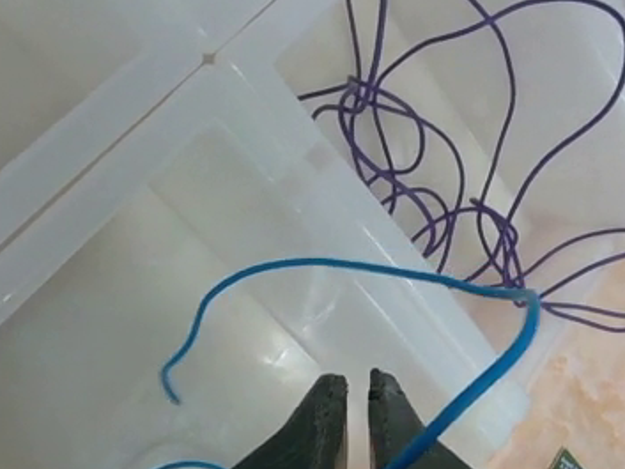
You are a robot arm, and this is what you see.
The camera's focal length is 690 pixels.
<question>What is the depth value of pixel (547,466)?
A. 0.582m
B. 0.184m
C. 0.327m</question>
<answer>C. 0.327m</answer>
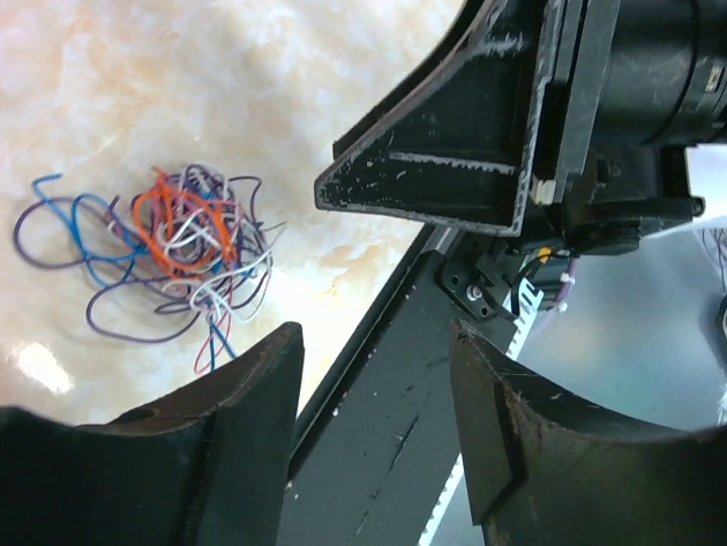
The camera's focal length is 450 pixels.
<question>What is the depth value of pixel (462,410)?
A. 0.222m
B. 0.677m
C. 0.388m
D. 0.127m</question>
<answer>D. 0.127m</answer>
